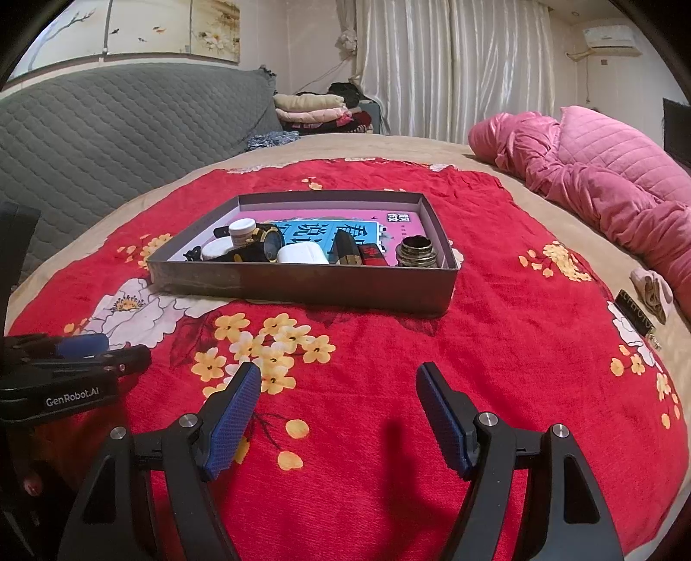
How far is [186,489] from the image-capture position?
43 mm

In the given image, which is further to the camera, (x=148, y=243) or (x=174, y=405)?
(x=148, y=243)

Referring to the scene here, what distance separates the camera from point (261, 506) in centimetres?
9.2

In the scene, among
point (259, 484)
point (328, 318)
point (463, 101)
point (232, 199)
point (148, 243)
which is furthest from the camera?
point (463, 101)

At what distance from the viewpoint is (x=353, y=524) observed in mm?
86

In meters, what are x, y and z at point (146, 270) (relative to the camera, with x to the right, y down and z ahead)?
(-0.256, -0.034, 0.282)

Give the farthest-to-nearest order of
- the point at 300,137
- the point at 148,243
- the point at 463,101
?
the point at 463,101 > the point at 300,137 > the point at 148,243

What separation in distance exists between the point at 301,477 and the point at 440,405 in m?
0.077

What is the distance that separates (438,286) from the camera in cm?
19.4

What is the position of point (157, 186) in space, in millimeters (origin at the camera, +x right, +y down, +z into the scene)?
(-660, -392, 731)

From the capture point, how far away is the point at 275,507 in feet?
0.302

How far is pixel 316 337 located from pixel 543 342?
0.181 m

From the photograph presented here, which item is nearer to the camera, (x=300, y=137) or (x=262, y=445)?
(x=262, y=445)

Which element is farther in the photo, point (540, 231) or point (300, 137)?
point (300, 137)

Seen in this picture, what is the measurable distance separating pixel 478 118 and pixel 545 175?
227.8cm

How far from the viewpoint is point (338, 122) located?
163.5cm

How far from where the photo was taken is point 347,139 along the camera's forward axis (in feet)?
4.287

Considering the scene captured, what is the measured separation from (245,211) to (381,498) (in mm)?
428

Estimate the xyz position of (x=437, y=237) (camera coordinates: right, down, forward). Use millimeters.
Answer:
(102, -62, 265)

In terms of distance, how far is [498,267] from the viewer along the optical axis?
254 mm

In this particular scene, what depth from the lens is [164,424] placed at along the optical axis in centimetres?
12.6

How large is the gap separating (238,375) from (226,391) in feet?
0.039

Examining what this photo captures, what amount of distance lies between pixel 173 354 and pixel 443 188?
532 mm
